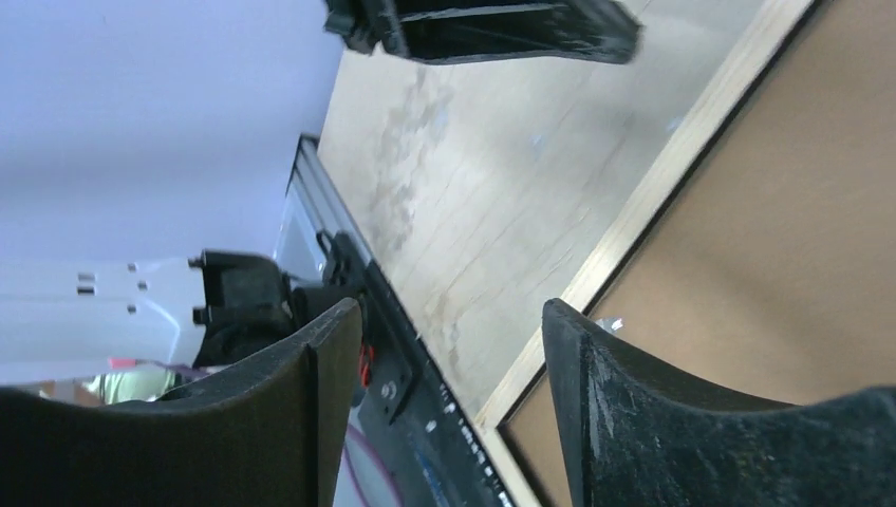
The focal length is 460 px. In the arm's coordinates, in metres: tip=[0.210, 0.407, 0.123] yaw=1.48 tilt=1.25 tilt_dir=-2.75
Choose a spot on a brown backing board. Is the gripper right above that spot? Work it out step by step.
Brown backing board: at (751, 296)
Going straight down, the gripper lands at: (634, 308)
Offset right in the picture ≈ 0.050 m
Offset up in the picture ≈ 0.005 m
Picture right, in the arm's axes = (cos(yaw), sin(yaw)) = (cos(1.48), sin(1.48)) = (0.091, 0.996)
Picture up, in the arm's axes = (-sin(yaw), cos(yaw)) = (-0.996, 0.091)
Move = offset right × picture right + offset up × picture up = 0.050 × (0.091, 0.996) + 0.005 × (-0.996, 0.091) = (0.000, 0.050) m
Goal = tip + move = (0.210, 0.407) + (0.000, 0.050) = (0.210, 0.457) m
Distance to move = √(0.000² + 0.050²) = 0.050 m
Lined up (within 0.02 m)? 0.050 ≥ 0.02, so no
